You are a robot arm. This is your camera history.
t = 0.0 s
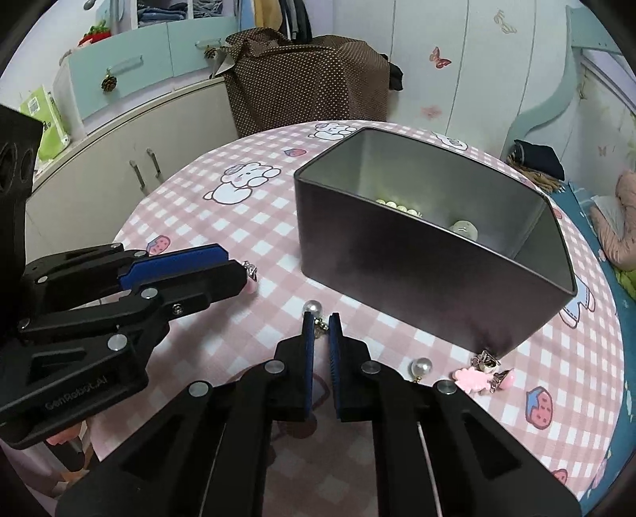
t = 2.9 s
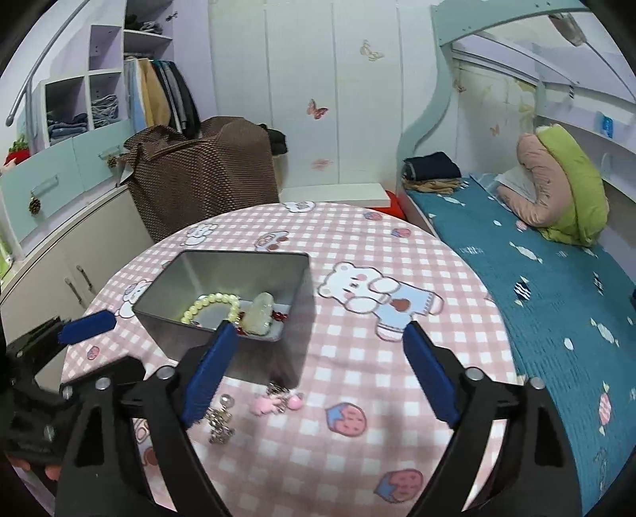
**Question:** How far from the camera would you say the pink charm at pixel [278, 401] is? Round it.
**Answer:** The camera is 16 cm from the pink charm at pixel [278, 401].

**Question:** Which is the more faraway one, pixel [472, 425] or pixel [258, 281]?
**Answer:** Pixel [258, 281], I'd say.

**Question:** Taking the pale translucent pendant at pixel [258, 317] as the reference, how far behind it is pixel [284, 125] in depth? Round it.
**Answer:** Roughly 109 cm farther from the camera.

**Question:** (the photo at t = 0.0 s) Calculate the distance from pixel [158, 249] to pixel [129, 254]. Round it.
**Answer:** 8 cm or so.

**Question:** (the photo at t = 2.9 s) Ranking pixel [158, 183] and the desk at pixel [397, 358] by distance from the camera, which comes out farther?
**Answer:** Pixel [158, 183] is deeper.

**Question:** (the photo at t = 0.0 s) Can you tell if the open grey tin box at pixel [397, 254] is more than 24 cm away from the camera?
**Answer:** no

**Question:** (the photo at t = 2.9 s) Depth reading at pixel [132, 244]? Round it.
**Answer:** Estimated at 81 cm.

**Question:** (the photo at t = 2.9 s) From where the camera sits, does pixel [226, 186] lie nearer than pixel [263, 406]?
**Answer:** no

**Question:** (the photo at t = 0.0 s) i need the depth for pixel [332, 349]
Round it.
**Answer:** Maybe 9 cm.

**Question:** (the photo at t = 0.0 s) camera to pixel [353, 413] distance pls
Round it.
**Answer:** Around 7 cm.

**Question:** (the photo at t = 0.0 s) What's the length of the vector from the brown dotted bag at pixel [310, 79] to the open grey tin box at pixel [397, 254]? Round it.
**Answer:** 76 cm

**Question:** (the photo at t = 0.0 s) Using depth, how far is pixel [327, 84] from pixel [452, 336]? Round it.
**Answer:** They're about 75 cm apart.

